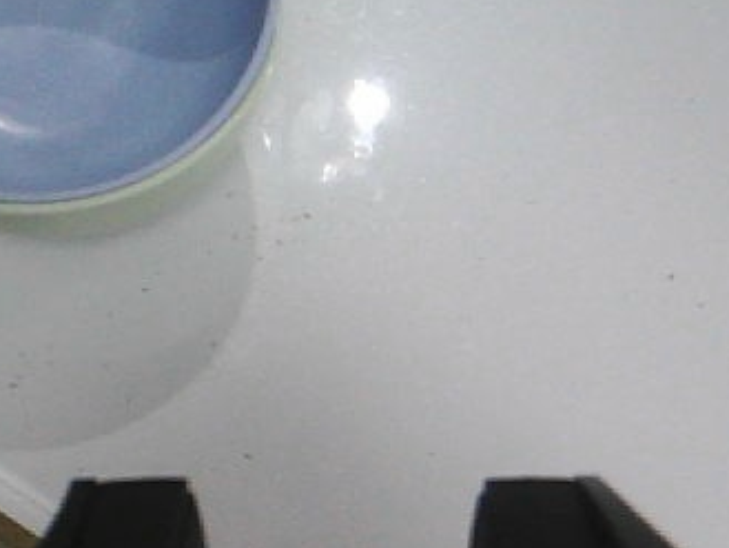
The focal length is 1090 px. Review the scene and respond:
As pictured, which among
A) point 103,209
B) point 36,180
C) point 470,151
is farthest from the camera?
point 470,151

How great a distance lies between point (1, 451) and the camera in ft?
1.02

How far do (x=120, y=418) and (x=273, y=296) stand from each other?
0.195 feet

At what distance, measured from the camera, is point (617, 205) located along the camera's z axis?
0.36 m

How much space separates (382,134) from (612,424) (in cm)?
12.0

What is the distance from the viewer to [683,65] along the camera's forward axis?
1.277 feet

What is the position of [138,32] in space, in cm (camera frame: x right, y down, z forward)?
(-7.3, -7.8, 35.1)

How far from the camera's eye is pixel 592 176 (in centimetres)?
36.7

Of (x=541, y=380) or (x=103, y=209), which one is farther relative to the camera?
(x=541, y=380)

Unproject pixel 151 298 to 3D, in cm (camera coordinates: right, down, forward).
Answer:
(-6.6, 0.8, 33.4)

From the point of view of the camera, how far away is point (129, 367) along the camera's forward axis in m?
0.33

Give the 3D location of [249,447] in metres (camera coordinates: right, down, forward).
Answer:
(-0.034, 0.051, 0.319)

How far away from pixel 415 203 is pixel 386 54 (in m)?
0.06

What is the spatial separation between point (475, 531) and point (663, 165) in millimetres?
281

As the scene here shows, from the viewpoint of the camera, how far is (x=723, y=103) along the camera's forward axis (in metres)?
0.38

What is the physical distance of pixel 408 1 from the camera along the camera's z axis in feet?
1.28

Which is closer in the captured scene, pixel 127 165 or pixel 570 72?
pixel 127 165

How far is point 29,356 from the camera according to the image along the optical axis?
32.3 centimetres

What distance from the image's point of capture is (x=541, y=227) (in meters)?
0.36

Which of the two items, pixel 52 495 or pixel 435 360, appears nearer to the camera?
pixel 52 495

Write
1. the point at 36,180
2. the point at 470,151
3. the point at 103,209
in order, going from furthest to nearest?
the point at 470,151 → the point at 36,180 → the point at 103,209

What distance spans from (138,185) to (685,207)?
0.597ft

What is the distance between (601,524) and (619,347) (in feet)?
0.81
